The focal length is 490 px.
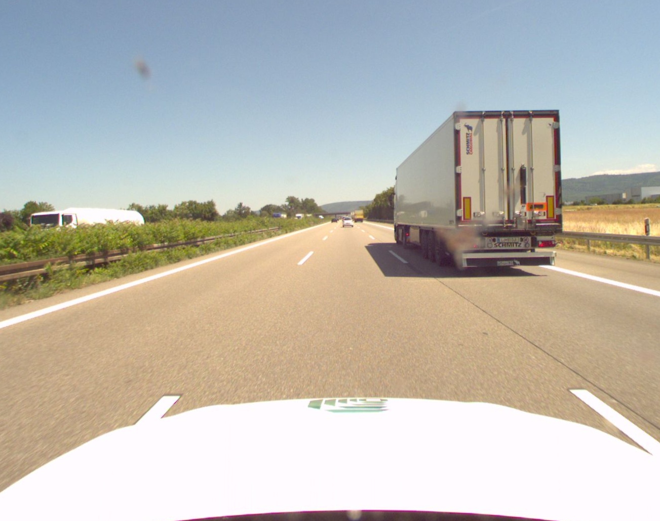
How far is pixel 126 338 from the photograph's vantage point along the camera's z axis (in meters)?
6.60

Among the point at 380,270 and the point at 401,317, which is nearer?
the point at 401,317

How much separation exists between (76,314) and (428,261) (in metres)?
11.0

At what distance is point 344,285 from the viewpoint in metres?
11.0

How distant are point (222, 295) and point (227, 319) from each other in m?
2.45

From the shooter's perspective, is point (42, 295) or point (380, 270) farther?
point (380, 270)

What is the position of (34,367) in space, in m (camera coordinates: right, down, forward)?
(-3.06, 1.08, 5.30)

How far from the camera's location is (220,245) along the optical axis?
79.7 feet

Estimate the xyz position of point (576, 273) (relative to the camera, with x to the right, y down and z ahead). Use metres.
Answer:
(6.31, 0.30, 12.52)

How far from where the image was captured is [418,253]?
20.1 m

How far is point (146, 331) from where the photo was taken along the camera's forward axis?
6893 millimetres

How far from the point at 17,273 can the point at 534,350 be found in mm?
9787

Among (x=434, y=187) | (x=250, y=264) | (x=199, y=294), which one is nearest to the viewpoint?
(x=199, y=294)

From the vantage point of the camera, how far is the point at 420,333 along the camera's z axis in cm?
639

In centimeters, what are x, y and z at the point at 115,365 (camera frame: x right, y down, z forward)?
(-225, 107, 534)

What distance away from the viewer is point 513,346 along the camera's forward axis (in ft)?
18.9

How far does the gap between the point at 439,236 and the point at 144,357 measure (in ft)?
35.6

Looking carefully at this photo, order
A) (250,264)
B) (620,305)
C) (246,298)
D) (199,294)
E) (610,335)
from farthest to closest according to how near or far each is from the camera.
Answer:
(250,264), (199,294), (246,298), (620,305), (610,335)

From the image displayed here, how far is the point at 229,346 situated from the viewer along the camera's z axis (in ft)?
19.7

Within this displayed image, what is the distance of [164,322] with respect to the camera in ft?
24.7

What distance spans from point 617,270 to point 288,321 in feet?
31.9

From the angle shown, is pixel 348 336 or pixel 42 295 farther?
pixel 42 295

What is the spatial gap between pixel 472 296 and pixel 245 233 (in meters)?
23.8
